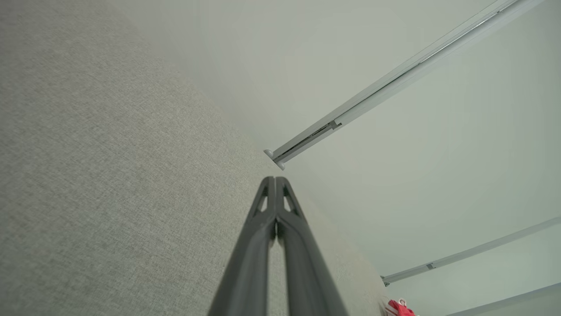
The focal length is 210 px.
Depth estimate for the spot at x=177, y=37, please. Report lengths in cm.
62.2 centimeters
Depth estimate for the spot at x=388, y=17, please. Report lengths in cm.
57.5 centimeters
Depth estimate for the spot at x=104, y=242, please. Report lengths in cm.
14.9 centimeters
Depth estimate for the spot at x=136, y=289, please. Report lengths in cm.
15.1 centimeters
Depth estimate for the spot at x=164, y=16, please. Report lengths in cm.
59.1 centimeters
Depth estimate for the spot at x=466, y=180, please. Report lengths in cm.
85.8 centimeters
